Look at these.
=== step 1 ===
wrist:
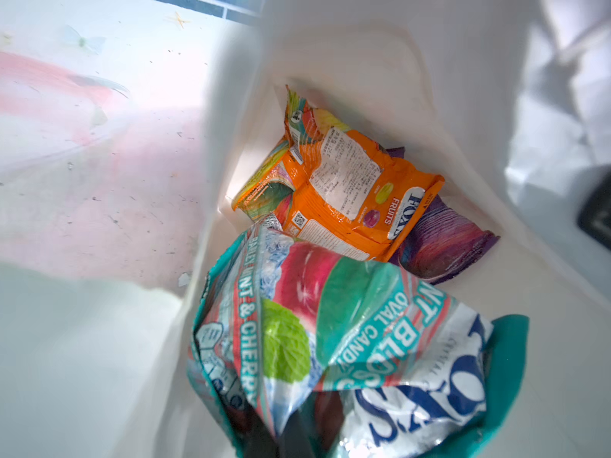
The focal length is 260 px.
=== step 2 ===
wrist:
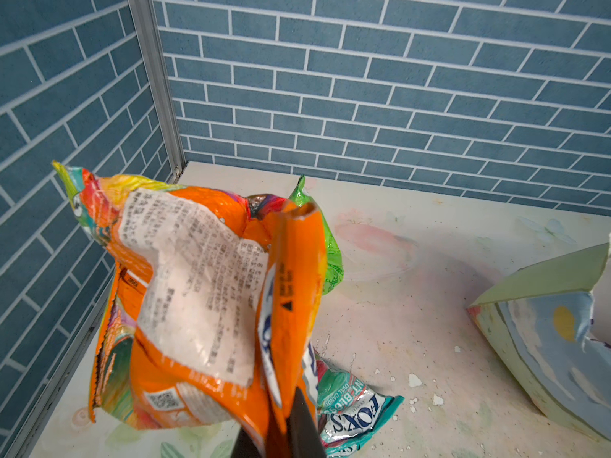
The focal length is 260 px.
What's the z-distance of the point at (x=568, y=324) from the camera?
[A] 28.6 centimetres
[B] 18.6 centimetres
[A] 28.6 centimetres
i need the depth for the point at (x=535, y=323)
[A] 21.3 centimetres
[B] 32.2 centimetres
[B] 32.2 centimetres
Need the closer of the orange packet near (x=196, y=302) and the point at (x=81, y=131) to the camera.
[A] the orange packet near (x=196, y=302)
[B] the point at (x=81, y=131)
[A] the orange packet near (x=196, y=302)
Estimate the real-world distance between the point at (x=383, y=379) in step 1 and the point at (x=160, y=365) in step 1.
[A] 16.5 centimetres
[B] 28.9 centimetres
[A] 16.5 centimetres
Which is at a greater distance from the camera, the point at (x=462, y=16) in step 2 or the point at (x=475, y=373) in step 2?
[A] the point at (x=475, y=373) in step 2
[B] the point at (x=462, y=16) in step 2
[B] the point at (x=462, y=16) in step 2
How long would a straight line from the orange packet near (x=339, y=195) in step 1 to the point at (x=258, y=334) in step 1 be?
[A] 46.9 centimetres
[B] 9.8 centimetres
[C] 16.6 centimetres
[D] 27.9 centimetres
[C] 16.6 centimetres
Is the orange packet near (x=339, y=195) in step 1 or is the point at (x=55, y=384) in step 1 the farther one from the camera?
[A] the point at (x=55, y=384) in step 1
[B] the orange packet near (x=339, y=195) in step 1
[B] the orange packet near (x=339, y=195) in step 1
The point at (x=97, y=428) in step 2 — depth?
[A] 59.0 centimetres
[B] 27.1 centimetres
[B] 27.1 centimetres
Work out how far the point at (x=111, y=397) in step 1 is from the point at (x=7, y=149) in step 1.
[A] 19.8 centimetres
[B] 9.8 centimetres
[A] 19.8 centimetres
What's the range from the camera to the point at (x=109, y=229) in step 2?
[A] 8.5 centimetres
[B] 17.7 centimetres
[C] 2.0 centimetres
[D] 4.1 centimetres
[A] 8.5 centimetres
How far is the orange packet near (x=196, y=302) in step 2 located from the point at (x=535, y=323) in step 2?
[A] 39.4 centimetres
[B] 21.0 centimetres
[A] 39.4 centimetres
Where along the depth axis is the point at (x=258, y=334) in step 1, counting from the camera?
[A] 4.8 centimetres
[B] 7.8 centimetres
[B] 7.8 centimetres
